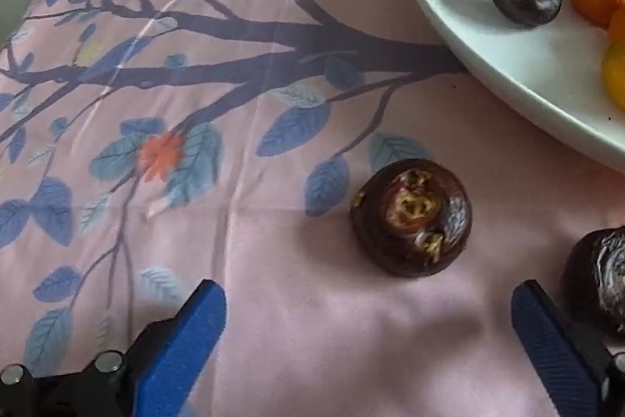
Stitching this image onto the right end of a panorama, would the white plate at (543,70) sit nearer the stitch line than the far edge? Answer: No.
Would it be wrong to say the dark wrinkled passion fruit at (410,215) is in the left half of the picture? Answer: Yes.
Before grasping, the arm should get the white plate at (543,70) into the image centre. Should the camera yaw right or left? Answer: Right.
